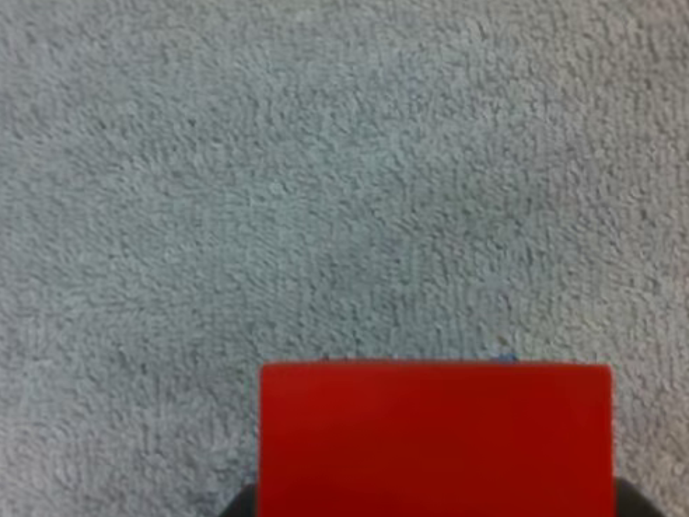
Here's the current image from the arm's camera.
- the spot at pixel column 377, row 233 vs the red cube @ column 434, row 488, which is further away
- the spot at pixel column 377, row 233
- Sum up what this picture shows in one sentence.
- A bright red block sits at the bottom edge of the view, between dark gripper tips, in front of a greyish, towel-like surface.
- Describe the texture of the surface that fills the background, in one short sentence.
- It is fuzzy and looped, like terry cloth.
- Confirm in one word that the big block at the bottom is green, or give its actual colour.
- Red
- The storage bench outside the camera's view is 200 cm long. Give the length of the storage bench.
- 200 cm
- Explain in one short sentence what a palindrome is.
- A palindrome is a word or phrase that reads the same forwards and backwards.
